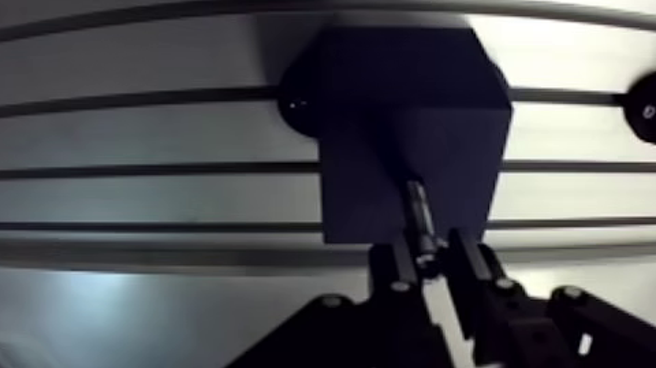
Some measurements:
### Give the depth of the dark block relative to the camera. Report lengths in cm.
19.4

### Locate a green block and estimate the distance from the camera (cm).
no green block in view

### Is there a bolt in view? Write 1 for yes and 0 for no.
1

